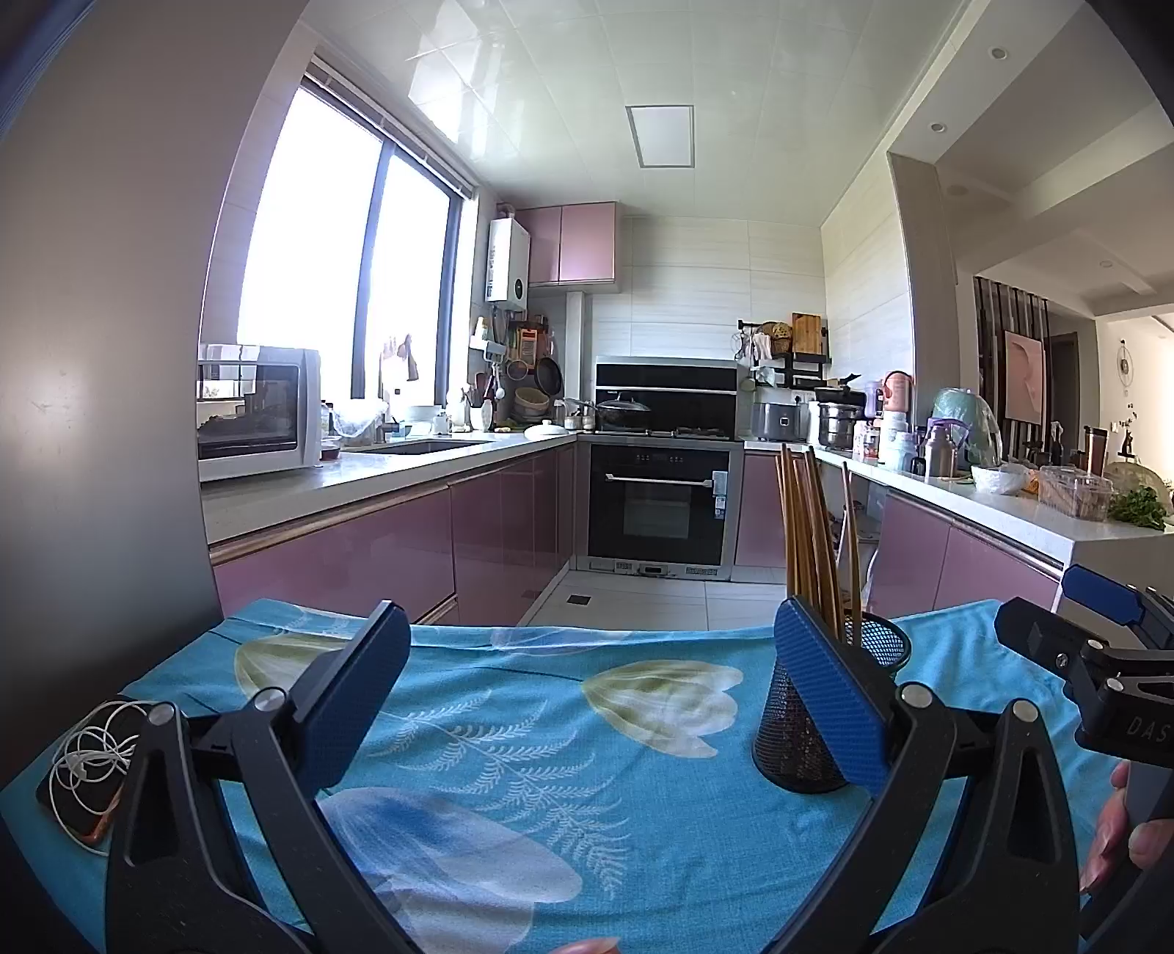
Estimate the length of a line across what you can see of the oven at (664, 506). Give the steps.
True size ≈ 86.3 cm
Edge pixels: (583, 502), (738, 510)
Apparent size = √((738 − 583)² + (510 − 502)²) = 155 px
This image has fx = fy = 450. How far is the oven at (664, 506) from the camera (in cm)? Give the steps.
Depth = focal length × true size ÷ apparent size = 450 × 86.3 ÷ 155 = 250.5 cm
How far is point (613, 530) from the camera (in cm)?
255.6
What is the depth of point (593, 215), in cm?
258.8
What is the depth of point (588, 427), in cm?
280.7
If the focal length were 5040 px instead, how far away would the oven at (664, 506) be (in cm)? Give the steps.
Depth = focal length × true size ÷ apparent size = 5040 × 86.3 ÷ 155 = 2806.1 cm
